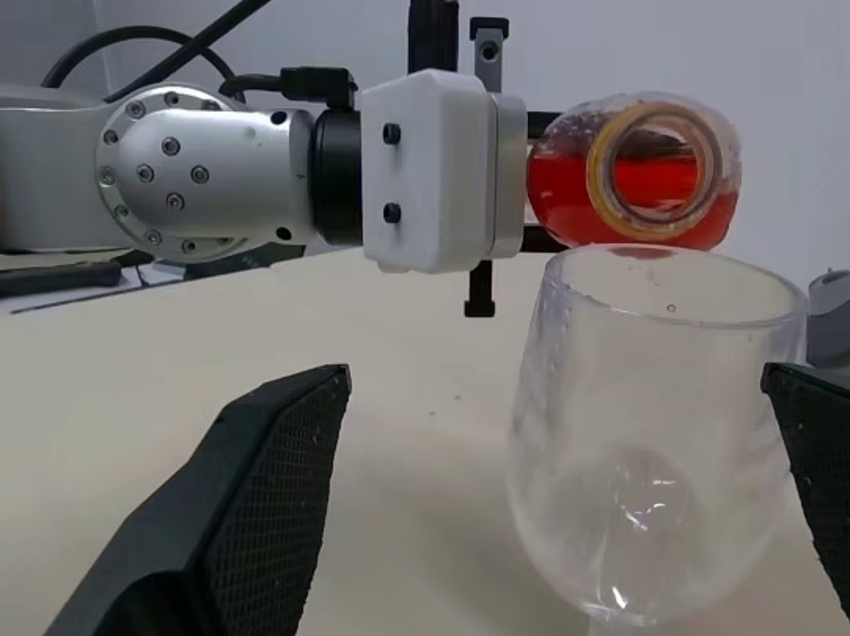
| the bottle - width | 3.9cm |
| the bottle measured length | 5.8cm |
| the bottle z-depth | 16.9cm |
